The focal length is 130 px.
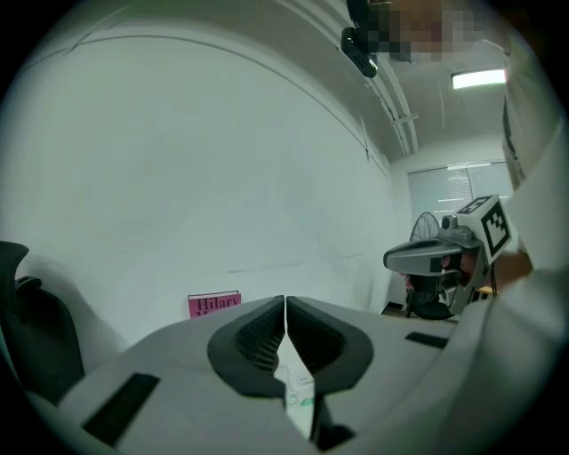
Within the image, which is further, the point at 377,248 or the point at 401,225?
the point at 401,225

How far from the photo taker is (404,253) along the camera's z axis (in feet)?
0.43

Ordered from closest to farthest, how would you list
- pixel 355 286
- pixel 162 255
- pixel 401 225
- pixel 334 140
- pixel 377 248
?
pixel 162 255
pixel 334 140
pixel 355 286
pixel 377 248
pixel 401 225

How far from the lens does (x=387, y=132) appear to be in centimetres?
185.1

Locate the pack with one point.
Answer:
(300, 391)

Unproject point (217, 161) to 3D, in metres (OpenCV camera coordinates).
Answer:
(-0.219, -0.221, 0.388)

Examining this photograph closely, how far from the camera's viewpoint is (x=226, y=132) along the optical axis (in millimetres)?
401

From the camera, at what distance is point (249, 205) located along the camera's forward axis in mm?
457

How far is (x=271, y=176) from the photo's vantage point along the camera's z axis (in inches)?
20.19

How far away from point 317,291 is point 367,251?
2.326 feet

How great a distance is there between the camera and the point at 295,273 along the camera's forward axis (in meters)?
0.57

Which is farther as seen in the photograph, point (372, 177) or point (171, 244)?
point (372, 177)

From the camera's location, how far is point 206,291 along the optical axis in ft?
1.18

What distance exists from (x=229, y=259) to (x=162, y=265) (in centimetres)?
20.3

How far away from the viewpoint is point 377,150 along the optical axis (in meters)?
1.59

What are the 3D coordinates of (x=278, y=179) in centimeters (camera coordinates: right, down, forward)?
(-2.1, -19.9, 53.3)

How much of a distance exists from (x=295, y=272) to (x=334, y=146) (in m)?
0.86

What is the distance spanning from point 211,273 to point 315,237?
479 mm
